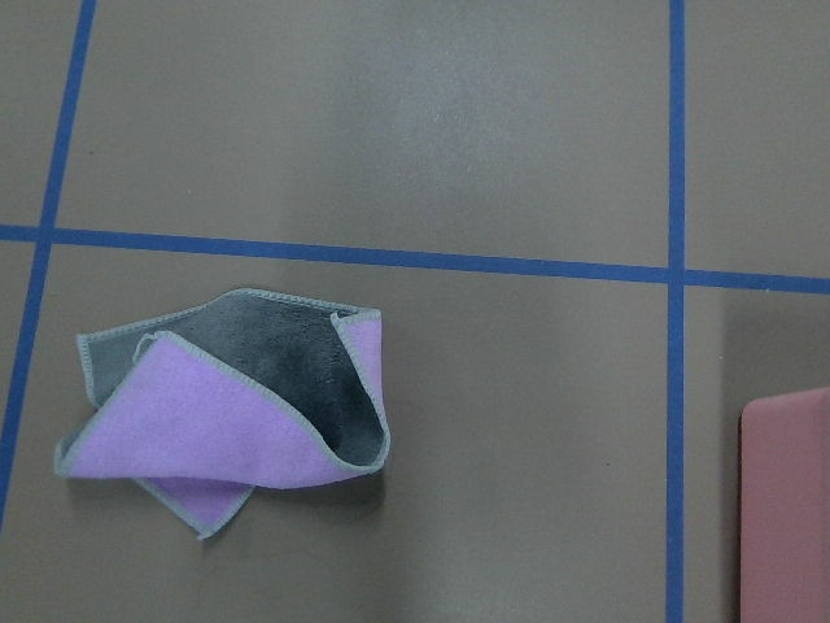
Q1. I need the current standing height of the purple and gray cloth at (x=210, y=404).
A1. It's 0.054 m tall.

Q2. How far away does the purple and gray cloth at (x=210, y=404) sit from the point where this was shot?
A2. Looks like 0.324 m.

